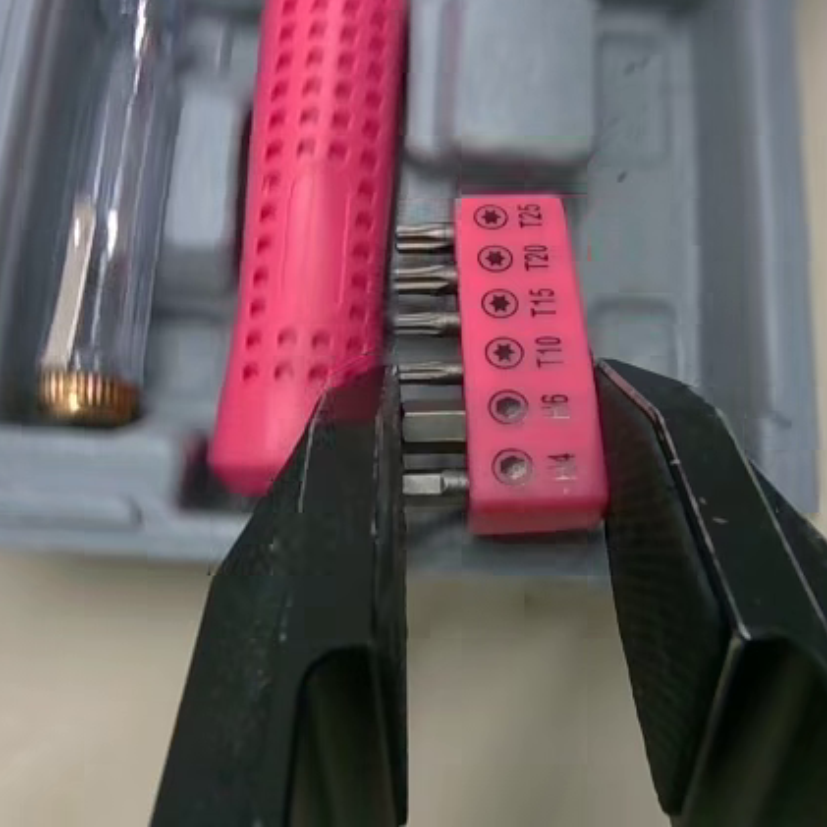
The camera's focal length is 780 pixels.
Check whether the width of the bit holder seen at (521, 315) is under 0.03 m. yep
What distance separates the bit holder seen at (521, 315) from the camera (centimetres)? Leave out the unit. 9.8
